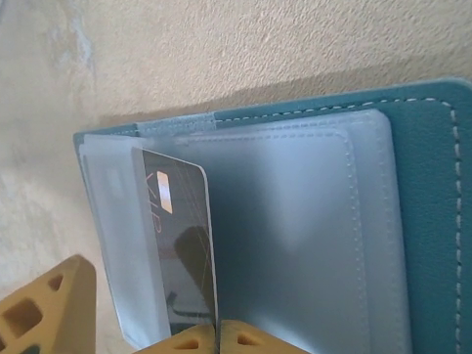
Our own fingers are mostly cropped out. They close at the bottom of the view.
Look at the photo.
The along-axis distance from the fingertips to the dark credit card at pixel 187,254 works out to 26 mm.
In the wrist camera image, the vertical offset of the dark credit card at pixel 187,254 from the gripper's pointing line is 8 mm up.
The arm's lateral step to align the jaws with the dark credit card at pixel 187,254 is 10 mm to the left.
